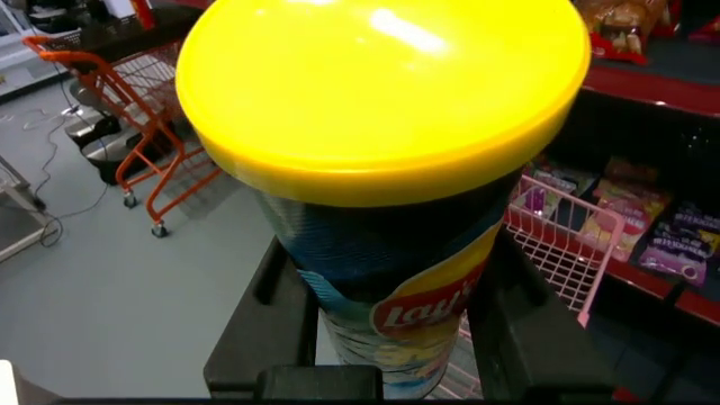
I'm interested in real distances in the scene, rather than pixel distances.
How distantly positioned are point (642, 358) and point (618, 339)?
2.75 inches

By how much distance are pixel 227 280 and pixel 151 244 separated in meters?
0.547

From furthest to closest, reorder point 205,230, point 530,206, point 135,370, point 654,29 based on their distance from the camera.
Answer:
point 205,230 → point 135,370 → point 530,206 → point 654,29

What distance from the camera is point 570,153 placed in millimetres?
1049

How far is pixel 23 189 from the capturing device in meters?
2.289

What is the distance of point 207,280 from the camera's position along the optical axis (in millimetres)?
1587

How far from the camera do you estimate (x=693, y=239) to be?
0.805 metres

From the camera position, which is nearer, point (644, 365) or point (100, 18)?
point (644, 365)

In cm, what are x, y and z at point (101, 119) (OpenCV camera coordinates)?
(-169.9, -59.9, 234.7)

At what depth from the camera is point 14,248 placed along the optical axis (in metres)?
1.966

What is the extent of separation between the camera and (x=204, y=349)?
136.4 centimetres

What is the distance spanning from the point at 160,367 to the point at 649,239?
157.9 centimetres

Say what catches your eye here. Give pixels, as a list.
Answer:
- yellow-lidded chips can (394,270)

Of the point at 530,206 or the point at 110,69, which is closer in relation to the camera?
the point at 530,206

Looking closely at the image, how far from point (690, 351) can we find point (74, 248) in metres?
2.585

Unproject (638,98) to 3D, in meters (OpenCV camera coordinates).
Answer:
(0.445, -0.184, 0.589)

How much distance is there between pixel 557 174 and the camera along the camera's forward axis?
3.300 ft

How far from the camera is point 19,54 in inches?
133.21
